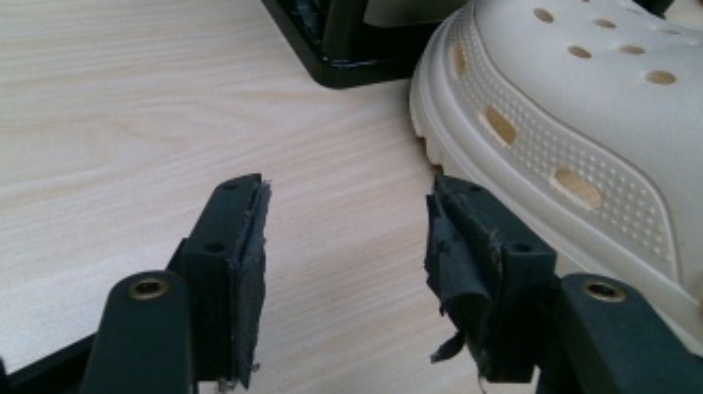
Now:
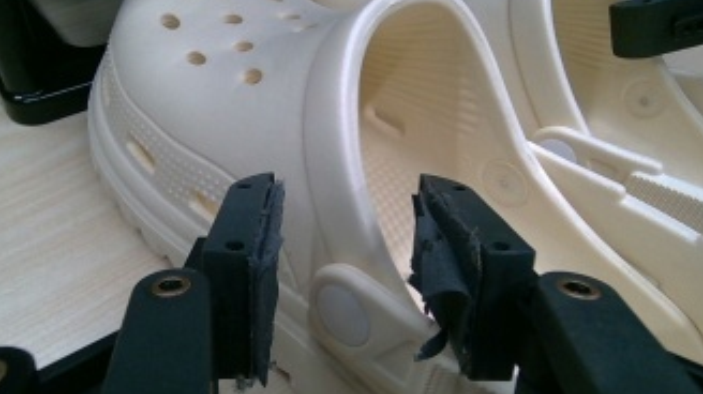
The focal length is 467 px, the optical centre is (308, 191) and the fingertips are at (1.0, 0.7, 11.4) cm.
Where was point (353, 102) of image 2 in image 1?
out of view
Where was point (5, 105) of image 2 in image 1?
[312, 67]
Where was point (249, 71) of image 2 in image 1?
[653, 73]
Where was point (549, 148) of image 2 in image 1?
out of view
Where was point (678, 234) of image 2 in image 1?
out of view
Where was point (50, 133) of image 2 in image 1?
[347, 98]
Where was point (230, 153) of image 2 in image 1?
[630, 141]
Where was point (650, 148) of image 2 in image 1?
out of view
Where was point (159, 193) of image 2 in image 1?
[510, 165]
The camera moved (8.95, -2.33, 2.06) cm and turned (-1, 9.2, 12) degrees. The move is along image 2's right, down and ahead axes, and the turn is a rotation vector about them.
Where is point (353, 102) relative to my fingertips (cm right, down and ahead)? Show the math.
Match in image 1: out of view, so can't triangulate
Depth ≈ 11.2 cm
Right of the camera = (x − centre x) × depth ÷ focal length = (353 − 308) × 11.2 ÷ 467 = 1.1 cm
Down from the camera = (y − centre y) × depth ÷ focal length = (102 − 191) × 11.2 ÷ 467 = -2.1 cm
Offset = (right, down, depth) − fingertips = (1.1, -2.1, 11.2) − (1.0, 0.7, 11.4) = (0.1, -2.8, -0.2) cm
Between the fingers? no
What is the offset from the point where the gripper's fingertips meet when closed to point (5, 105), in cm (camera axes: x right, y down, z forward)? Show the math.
Match in image 1: (312, 67)
Lens distortion: small
Corrected for the turn = (312, 67) rotated by (1, -9.2, -12) degrees = (209, 66)
Shift in x = 209 − 5 = 204 px
Pixels from centre = 209 − 308 = -99 px
Depth = (focal length × move right − pixels from centre × move ahead) ÷ shift = (467 × 8.95 − (-99) × 2.06) ÷ 204 = (4179.65 − (-203.94)) ÷ 204 = 4383.59 ÷ 204 = 21.5 cm
Right of the camera ≈ -14.1 cm
Down from the camera ≈ -4.0 cm
Offset = (right, down, depth) − fingertips = (-14.1, -4.0, 21.5) − (1.0, 0.7, 11.4) = (-15.1, -4.7, 10.1) cm
Between the fingers? no
